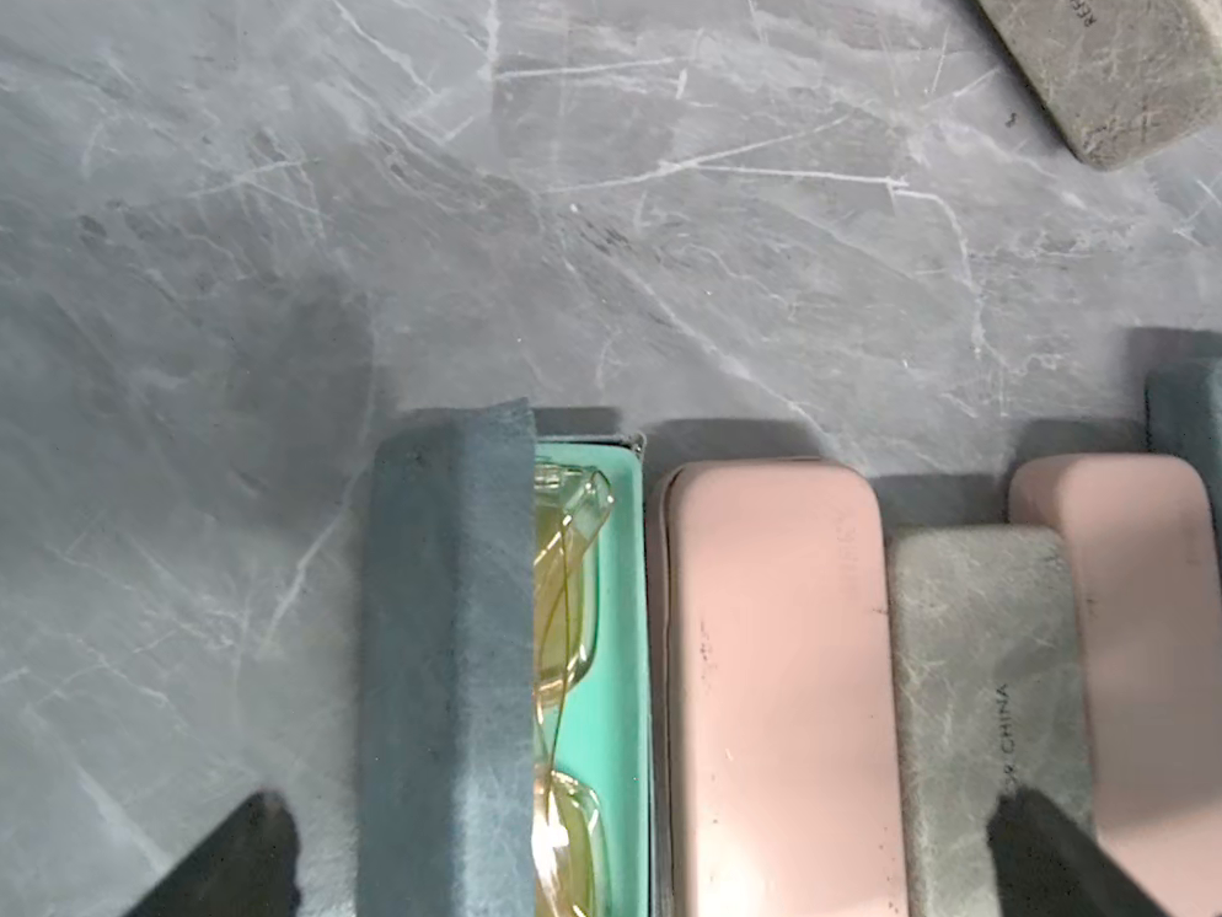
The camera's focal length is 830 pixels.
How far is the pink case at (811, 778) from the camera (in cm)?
24.5
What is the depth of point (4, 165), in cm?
22.3
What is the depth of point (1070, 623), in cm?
26.3
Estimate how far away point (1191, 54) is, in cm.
26.5
